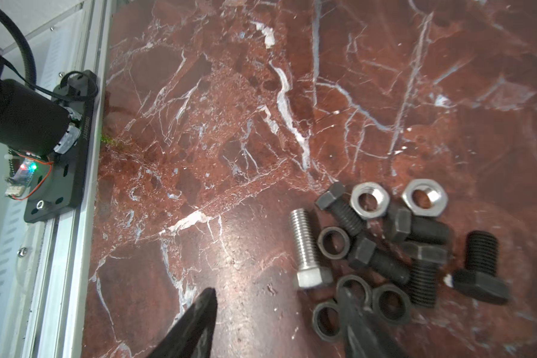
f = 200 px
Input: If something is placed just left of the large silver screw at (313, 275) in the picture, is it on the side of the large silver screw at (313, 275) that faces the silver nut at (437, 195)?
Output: no
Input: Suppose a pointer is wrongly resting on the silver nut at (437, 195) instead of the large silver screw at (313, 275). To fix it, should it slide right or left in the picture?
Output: left
